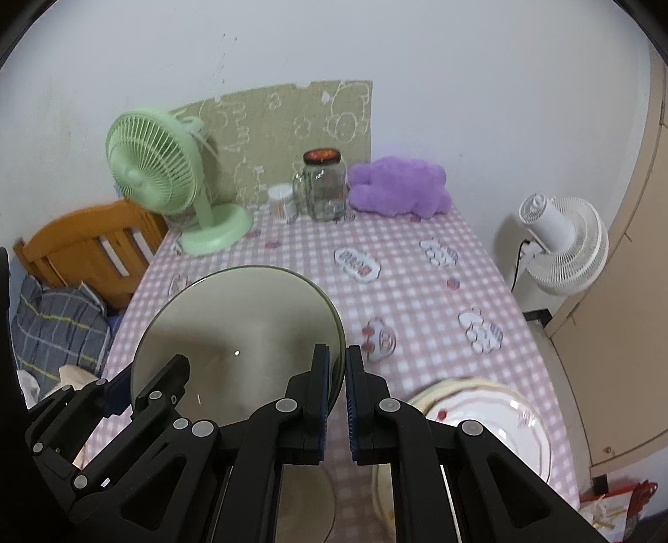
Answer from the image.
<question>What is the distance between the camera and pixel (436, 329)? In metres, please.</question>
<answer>0.36 m, roughly.</answer>
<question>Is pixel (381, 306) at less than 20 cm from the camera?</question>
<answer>no</answer>
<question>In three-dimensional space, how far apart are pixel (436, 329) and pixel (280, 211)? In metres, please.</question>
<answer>Approximately 0.38 m.</answer>
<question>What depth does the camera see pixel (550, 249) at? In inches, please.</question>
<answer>Its depth is about 21 in.</answer>
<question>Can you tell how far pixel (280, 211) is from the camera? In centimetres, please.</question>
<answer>Approximately 54 cm.</answer>
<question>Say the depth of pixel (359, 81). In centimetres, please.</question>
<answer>Around 44 cm.</answer>
